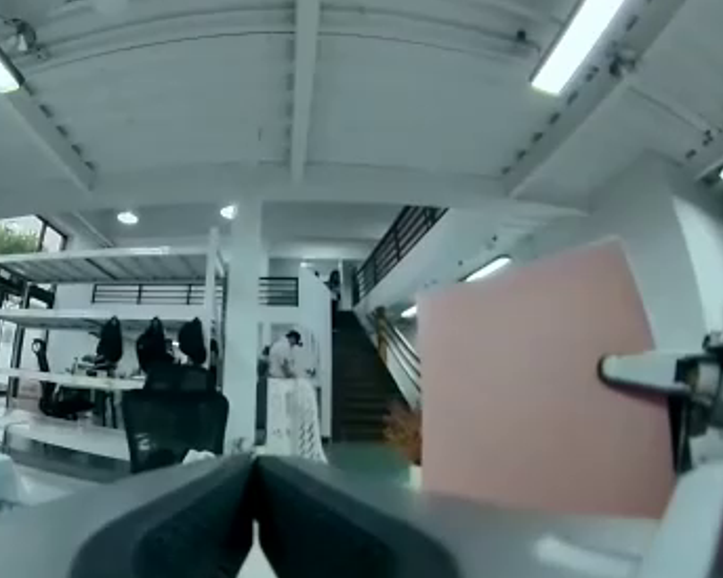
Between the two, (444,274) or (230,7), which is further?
(444,274)

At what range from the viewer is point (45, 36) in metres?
0.915

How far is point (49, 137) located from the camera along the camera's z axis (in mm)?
1455

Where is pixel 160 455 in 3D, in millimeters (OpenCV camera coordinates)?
(-833, 754, 1093)

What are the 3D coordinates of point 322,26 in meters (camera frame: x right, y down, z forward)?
(-0.108, -1.450, 1.496)

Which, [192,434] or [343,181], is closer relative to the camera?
[192,434]

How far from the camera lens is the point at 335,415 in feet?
13.772

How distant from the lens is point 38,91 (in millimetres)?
1188

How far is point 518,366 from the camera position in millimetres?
304

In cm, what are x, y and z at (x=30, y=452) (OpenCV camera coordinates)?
(-283.1, 154.9, 159.7)

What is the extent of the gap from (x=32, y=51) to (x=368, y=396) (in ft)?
17.802

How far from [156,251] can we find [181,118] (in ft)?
3.451

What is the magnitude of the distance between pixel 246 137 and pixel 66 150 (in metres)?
1.511

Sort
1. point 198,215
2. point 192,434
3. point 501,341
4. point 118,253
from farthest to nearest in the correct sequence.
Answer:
point 198,215
point 118,253
point 192,434
point 501,341

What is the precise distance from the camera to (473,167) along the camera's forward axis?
9.649ft

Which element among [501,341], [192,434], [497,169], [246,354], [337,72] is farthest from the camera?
[497,169]

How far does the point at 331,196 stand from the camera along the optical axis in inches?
105.68

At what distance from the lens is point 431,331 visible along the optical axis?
0.375 metres

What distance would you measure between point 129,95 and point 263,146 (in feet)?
3.591

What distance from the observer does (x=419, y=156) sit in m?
2.730

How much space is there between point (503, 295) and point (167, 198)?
2752mm

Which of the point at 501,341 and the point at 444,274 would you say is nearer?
the point at 501,341

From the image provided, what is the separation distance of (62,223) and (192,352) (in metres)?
6.100
